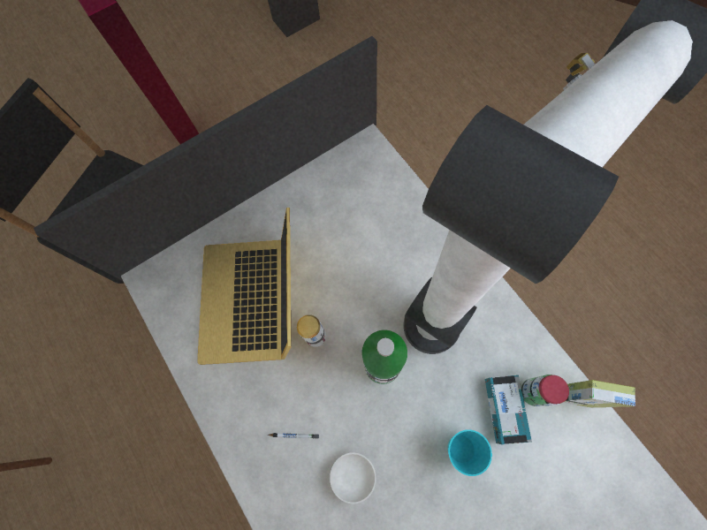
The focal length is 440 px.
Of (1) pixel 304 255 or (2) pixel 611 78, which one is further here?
(1) pixel 304 255

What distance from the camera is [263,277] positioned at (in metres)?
1.140

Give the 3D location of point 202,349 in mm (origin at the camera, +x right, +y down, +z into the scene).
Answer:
(-373, 209, 1088)

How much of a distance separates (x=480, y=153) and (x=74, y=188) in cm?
180.9

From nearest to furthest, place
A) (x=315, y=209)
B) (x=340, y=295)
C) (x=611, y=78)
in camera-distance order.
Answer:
(x=611, y=78)
(x=340, y=295)
(x=315, y=209)

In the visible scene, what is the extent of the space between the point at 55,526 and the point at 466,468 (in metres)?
1.730

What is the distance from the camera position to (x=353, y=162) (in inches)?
49.39

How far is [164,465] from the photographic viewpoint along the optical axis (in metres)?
1.789

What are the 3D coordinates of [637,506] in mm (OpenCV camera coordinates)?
(612, 521, 948)

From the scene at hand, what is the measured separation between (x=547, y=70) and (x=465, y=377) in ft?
6.496

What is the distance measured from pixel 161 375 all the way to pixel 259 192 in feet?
3.654

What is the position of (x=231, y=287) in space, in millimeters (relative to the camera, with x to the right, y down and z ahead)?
(-316, 58, 1137)

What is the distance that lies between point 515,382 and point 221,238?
0.824m

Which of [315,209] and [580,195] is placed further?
[315,209]

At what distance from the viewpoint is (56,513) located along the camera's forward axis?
1749 mm

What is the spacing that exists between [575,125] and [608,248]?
189.3 centimetres

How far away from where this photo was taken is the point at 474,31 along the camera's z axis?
2440 mm

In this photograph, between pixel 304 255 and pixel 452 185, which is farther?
pixel 304 255

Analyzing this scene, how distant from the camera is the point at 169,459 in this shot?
1795 mm

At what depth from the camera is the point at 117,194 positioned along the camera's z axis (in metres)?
0.933

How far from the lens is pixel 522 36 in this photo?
2.413 m

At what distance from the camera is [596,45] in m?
2.371

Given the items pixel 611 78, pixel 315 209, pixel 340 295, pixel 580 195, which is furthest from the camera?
pixel 315 209
